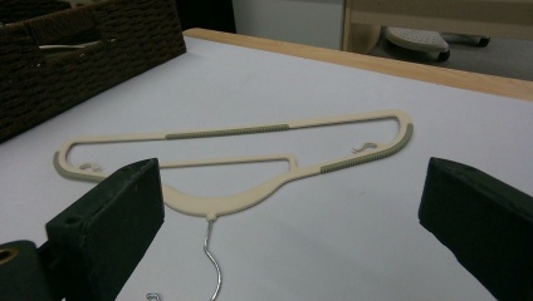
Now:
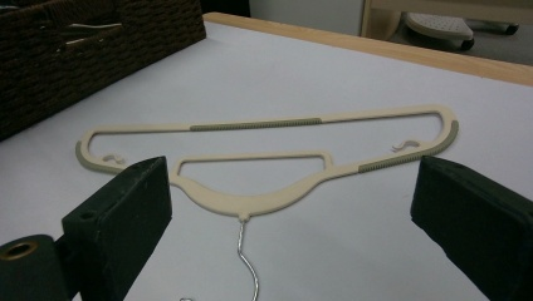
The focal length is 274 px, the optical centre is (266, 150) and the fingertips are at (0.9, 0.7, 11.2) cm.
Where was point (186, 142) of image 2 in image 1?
[161, 149]
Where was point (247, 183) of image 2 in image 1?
[216, 186]
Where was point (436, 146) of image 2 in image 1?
[392, 147]
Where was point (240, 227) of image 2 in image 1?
[207, 226]
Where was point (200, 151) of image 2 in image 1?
[174, 157]
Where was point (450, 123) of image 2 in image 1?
[406, 126]
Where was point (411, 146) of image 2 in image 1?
[370, 147]
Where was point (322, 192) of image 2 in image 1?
[287, 192]
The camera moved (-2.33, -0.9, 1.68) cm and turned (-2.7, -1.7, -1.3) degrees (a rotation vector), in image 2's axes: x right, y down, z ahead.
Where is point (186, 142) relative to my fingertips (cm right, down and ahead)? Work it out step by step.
Match in image 1: (161, 149)
Lens distortion: small
Without the rotation = (161, 149) rotated by (2.7, 1.7, 1.3) degrees = (170, 134)
Shift in x = 170 - 186 = -16 px
Pixels from centre = 170 - 266 = -96 px
Depth = (focal length × move right - pixels from centre × move ahead) / shift = (274 × (-2.33) - (-96) × 1.68) / (-16) = (-638.42 - (-161.28)) / (-16) = -477.14 / (-16) = 29.8 cm
Right of the camera = (x - centre x) × depth / focal length = (186 - 266) × 29.8 / 274 = -8.7 cm
Down from the camera = (y - centre y) × depth / focal length = (142 - 150) × 29.8 / 274 = -0.9 cm
From the fingertips = (right, down, depth) - fingertips = (-8.7, -0.9, 29.8) - (0.9, 0.7, 11.2) = (-9.6, -1.6, 18.6) cm
Would the fingertips close on that exact spot? no
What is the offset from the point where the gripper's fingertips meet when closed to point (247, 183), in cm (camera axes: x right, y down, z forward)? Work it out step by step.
Match in image 1: (216, 186)
Lens distortion: small
Without the rotation = (216, 186) rotated by (2.7, 1.7, 1.3) degrees = (224, 172)
Shift in x = 224 - 247 = -23 px
Pixels from centre = 224 - 266 = -42 px
Depth = (focal length × move right - pixels from centre × move ahead) / shift = (274 × (-2.33) - (-42) × 1.68) / (-23) = (-638.42 - (-70.56)) / (-23) = -567.86 / (-23) = 24.7 cm
Right of the camera = (x - centre x) × depth / focal length = (247 - 266) × 24.7 / 274 = -1.7 cm
Down from the camera = (y - centre y) × depth / focal length = (183 - 150) × 24.7 / 274 = 3.0 cm
From the fingertips = (right, down, depth) - fingertips = (-1.7, 3.0, 24.7) - (0.9, 0.7, 11.2) = (-2.6, 2.3, 13.5) cm
Would the fingertips close on that exact spot? no
